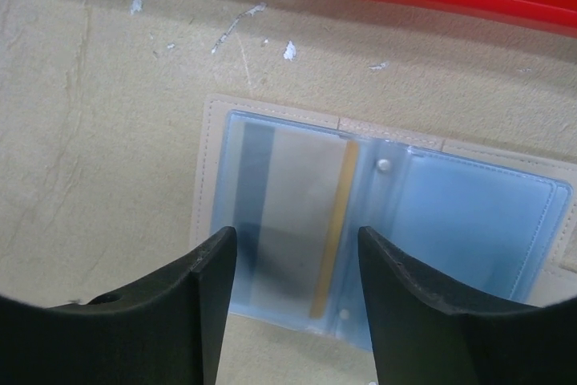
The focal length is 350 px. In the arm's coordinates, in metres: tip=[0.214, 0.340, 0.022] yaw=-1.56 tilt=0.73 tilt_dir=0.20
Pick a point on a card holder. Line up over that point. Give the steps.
Card holder: at (314, 180)
Going straight down, the gripper lands at: (301, 227)
Gap right in the image: about 0.006 m
Gap up in the image: about 0.021 m
Image right, in the arm's axes = (cos(yaw), sin(yaw)) = (cos(-1.56), sin(-1.56)) = (0.011, -1.000)
Image up, in the arm's axes = (-sin(yaw), cos(yaw)) = (1.000, 0.011)
Move = gap right * image right + gap up * image up = 0.006 * (0.011, -1.000) + 0.021 * (1.000, 0.011) = (0.021, -0.006) m
Target = tip + move = (0.214, 0.340) + (0.021, -0.006) = (0.235, 0.334) m
Length of the move = sqrt(0.021^2 + (-0.006)^2) = 0.022 m
Already lined up (within 0.02 m)? 0.022 >= 0.02, so no
